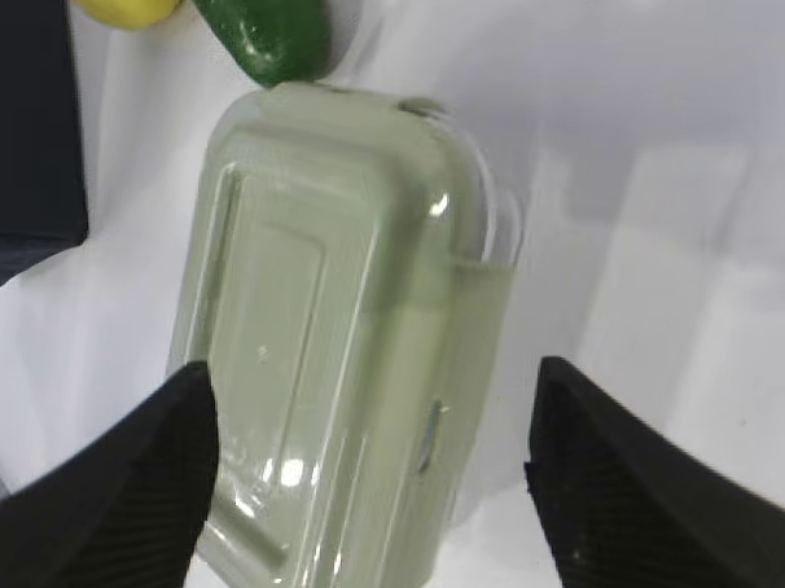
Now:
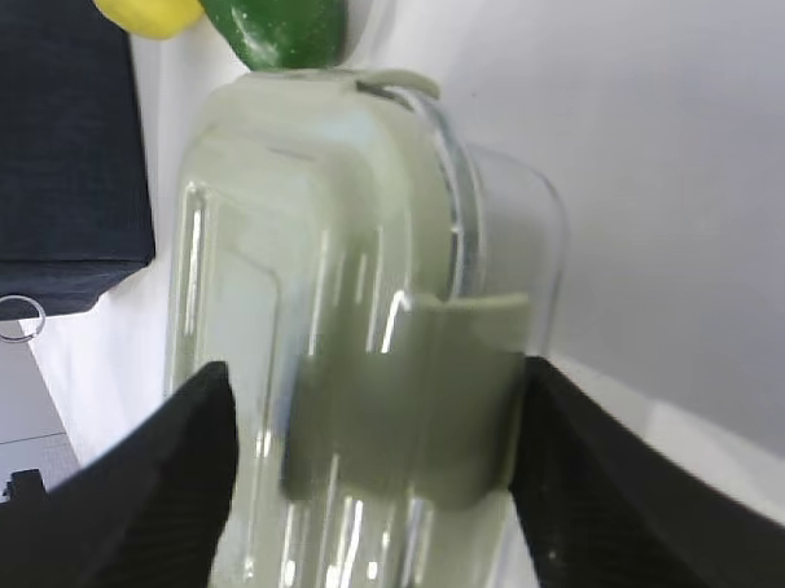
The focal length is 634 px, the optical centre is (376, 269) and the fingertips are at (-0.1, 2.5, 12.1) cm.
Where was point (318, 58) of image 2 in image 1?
[311, 71]
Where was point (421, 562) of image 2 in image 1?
[436, 446]
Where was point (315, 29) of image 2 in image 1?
[315, 45]
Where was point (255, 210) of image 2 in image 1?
[301, 192]
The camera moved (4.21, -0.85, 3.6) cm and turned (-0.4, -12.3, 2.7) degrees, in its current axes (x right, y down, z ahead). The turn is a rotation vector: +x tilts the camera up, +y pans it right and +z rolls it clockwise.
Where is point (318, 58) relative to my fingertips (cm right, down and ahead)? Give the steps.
In image 1: (311, 71)
Lens distortion: small
Without the rotation = (311, 71) rotated by (0.4, 12.3, -2.7) degrees = (438, 66)
Parallax in x = 438 − 318 = 120 px
Pixels from centre = 438 − 376 = 62 px
Depth = (focal length × move right − pixels from centre × move ahead) ÷ parallax = (634 × 4.21 − 62 × 3.6) ÷ 120 = (2669.14 − 223.2) ÷ 120 = 2445.94 ÷ 120 = 20.4 cm
Right of the camera = (x − centre x) × depth ÷ focal length = (318 − 376) × 20.4 ÷ 634 = -1.9 cm
Down from the camera = (y − centre y) × depth ÷ focal length = (58 − 269) × 20.4 ÷ 634 = -6.8 cm
Offset = (right, down, depth) − fingertips = (-1.9, -6.8, 20.4) − (-0.1, 2.5, 12.1) = (-1.8, -9.3, 8.3) cm
Between the fingers? no
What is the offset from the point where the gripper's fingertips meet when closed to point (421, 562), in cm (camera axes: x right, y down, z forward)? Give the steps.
In image 1: (436, 446)
Lens distortion: small
Without the rotation = (436, 446) rotated by (0.4, 12.3, -2.7) degrees = (587, 443)
Parallax in x = 587 − 421 = 166 px
Pixels from centre = 587 − 376 = 211 px
Depth = (focal length × move right − pixels from centre × move ahead) ÷ parallax = (634 × 4.21 − 211 × 3.6) ÷ 166 = (2669.14 − 759.6) ÷ 166 = 1909.54 ÷ 166 = 11.5 cm
Right of the camera = (x − centre x) × depth ÷ focal length = (421 − 376) × 11.5 ÷ 634 = 0.8 cm
Down from the camera = (y − centre y) × depth ÷ focal length = (562 − 269) × 11.5 ÷ 634 = 5.3 cm
Offset = (right, down, depth) − fingertips = (0.8, 5.3, 11.5) − (-0.1, 2.5, 12.1) = (0.9, 2.8, -0.6) cm
Between the fingers? no
